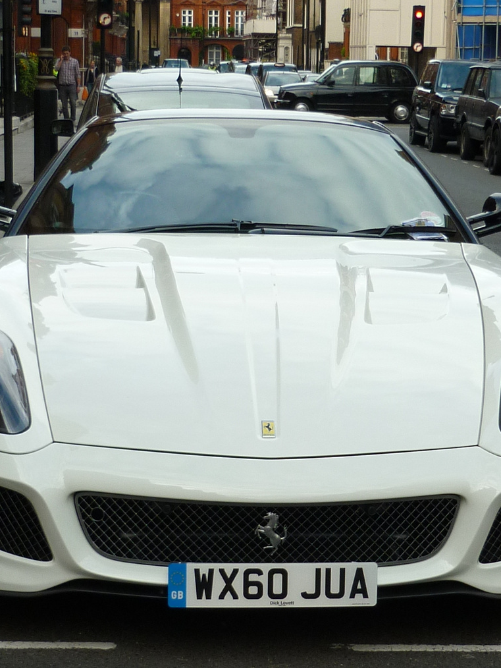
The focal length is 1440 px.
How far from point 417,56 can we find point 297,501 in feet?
198

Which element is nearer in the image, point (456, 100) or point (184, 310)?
point (184, 310)

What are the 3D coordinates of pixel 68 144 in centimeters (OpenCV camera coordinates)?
(-72, -75, 574)

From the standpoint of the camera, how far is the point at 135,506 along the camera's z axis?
11.9 ft

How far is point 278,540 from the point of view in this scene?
3.57m

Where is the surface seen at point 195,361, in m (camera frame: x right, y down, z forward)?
(-0.15, 0.07, 3.86)

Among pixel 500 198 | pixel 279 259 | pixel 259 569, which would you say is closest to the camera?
pixel 259 569

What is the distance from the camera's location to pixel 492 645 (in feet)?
12.6

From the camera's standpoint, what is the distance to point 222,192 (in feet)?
17.2

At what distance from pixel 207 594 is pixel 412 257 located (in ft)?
5.46

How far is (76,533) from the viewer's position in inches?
143

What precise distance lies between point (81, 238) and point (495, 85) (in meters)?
21.1

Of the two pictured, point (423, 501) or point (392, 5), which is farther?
point (392, 5)

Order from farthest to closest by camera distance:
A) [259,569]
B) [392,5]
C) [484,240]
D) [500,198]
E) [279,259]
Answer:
[392,5], [484,240], [500,198], [279,259], [259,569]

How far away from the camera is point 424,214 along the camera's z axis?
17.2 feet

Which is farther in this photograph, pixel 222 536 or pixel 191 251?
pixel 191 251

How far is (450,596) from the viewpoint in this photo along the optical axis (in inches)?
159

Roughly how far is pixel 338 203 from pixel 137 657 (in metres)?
2.09

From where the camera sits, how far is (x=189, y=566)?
3576 mm

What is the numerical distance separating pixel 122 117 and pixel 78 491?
268cm

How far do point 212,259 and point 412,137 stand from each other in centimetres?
2800

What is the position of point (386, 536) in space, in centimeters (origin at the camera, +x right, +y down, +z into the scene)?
(35, 52, 366)

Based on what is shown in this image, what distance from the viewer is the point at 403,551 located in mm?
3682
